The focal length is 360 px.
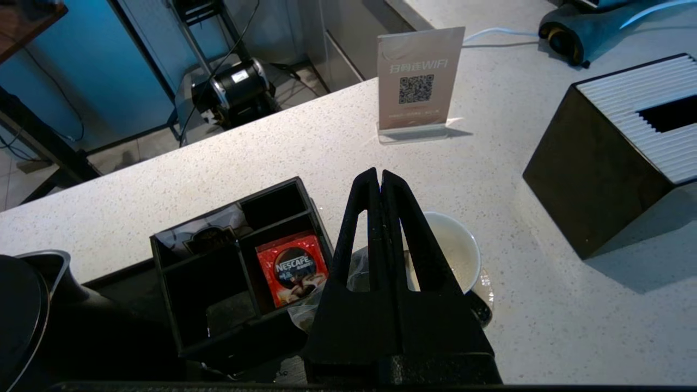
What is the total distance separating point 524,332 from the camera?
371 mm

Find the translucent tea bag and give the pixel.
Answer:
(301, 318)

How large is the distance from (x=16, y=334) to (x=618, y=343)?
50.4cm

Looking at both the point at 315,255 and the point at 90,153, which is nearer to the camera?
the point at 315,255

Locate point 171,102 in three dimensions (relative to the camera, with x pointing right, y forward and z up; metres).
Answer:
(-0.848, 1.666, 0.465)

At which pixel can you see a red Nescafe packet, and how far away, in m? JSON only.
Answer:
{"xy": [292, 268], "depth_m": 0.372}

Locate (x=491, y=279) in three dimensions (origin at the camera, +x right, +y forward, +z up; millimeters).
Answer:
(161, 403, -89)

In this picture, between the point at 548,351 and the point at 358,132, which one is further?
the point at 358,132

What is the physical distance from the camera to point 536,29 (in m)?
0.632

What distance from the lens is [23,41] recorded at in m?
0.856

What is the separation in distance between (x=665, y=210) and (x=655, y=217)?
14 millimetres

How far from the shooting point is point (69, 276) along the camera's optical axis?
256 mm

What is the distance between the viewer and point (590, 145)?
34.5 cm

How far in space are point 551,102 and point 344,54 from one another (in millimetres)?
937

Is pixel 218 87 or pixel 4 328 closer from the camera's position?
pixel 4 328

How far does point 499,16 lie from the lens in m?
0.662

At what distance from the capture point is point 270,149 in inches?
21.07

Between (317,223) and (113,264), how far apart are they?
292mm

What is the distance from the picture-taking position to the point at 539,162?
428 millimetres
